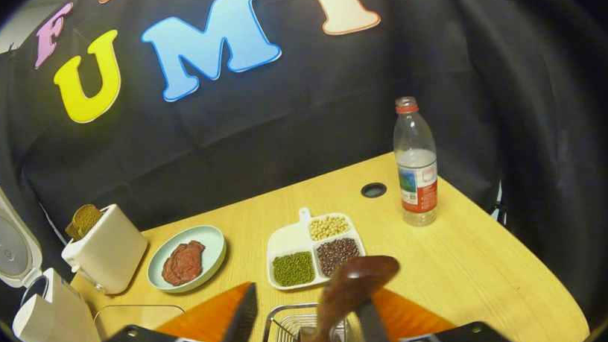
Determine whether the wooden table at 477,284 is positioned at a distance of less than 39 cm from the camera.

Yes

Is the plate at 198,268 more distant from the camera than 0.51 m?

No

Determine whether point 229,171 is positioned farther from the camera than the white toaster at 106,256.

Yes

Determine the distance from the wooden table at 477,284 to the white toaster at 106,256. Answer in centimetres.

About 68.5 cm

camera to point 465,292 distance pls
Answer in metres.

About 0.202 m

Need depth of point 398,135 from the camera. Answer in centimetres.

About 30.3 cm

